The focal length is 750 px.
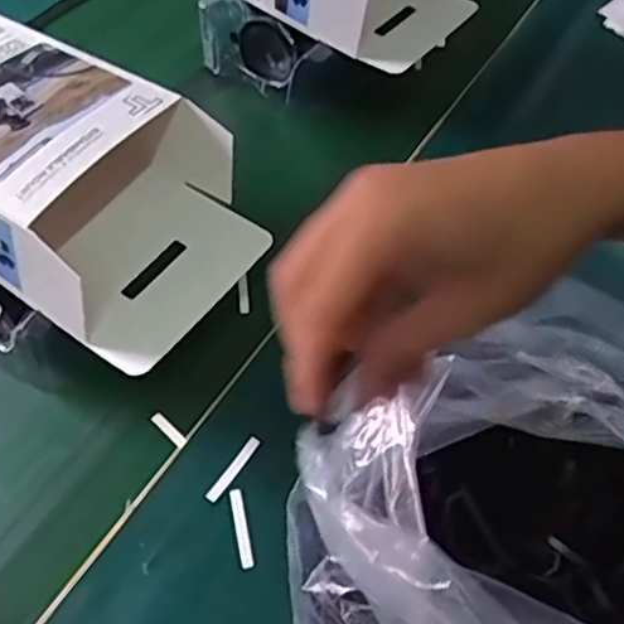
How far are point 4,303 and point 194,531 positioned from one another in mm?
184

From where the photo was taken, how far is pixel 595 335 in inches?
16.23

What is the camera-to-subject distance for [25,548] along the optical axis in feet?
1.515

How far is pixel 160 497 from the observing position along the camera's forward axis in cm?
45.6

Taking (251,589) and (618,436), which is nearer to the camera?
(618,436)

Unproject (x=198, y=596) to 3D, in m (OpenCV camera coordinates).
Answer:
(-0.062, 0.154, 0.421)

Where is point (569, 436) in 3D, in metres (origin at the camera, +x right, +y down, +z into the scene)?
(0.133, 0.064, 0.389)

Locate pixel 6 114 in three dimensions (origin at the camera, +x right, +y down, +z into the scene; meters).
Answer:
(-0.186, -0.121, 0.455)

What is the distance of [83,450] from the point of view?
1.606 feet

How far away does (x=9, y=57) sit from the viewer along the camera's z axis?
491 mm

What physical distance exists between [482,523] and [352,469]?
10.8 centimetres

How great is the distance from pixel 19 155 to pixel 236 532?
9.93 inches

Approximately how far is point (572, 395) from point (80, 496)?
11.85 inches

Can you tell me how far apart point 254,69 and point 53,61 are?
220mm

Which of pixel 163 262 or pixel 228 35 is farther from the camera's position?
pixel 228 35

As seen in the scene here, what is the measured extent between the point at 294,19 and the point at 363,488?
449 millimetres

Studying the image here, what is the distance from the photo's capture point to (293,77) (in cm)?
64.8

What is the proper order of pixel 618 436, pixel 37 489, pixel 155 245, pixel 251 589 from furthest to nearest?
pixel 155 245, pixel 37 489, pixel 251 589, pixel 618 436

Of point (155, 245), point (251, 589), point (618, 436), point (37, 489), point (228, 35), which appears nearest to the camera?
point (618, 436)

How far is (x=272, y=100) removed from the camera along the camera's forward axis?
67.1 cm

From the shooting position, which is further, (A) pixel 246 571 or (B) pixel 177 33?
(B) pixel 177 33

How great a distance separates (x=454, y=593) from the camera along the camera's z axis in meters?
0.283

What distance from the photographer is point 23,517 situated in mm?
470
